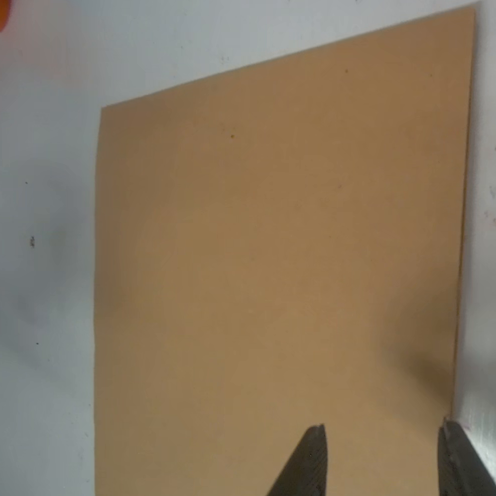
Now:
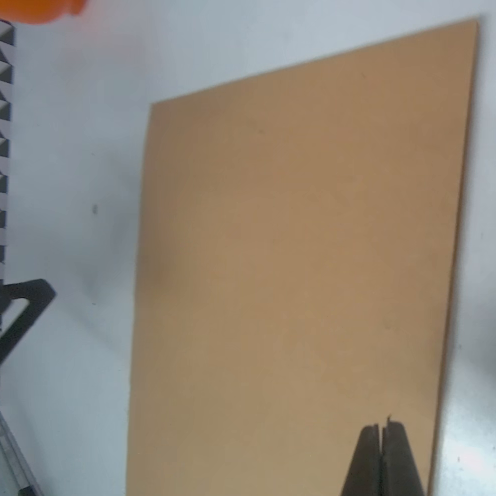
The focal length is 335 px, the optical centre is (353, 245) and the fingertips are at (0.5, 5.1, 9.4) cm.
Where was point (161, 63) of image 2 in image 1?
[100, 72]
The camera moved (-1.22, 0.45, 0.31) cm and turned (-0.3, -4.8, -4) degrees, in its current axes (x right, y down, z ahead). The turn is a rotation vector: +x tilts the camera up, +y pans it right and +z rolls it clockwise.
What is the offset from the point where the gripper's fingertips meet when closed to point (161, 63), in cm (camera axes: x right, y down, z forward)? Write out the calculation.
Match in image 1: (100, 72)
Lens distortion: small
Without the rotation = (100, 72) rotated by (0.3, 4.8, 4) degrees = (153, 64)
Parallax in x = 153 - 161 = -8 px, too small to triangulate
Estimated depth ~ 23.7 cm
Right of the camera ~ -13.7 cm
Down from the camera ~ -12.1 cm
From the fingertips = (right, down, depth) - fingertips = (-13.7, -12.1, 23.7) - (0.5, 5.1, 9.4) = (-14.2, -17.2, 14.3) cm
Between the fingers? no
